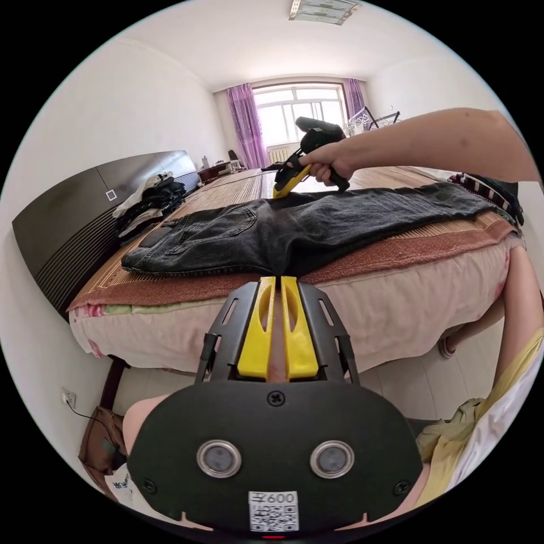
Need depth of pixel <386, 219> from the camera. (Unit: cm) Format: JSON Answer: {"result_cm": 36.5}
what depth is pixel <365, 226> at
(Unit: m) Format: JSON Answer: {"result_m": 0.352}
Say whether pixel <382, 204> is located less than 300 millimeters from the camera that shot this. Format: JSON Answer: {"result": false}
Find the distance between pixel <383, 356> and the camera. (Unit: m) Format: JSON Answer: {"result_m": 0.278}
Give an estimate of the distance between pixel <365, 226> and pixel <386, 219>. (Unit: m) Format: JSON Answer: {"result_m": 0.091}
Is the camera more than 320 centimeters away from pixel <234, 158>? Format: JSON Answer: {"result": true}
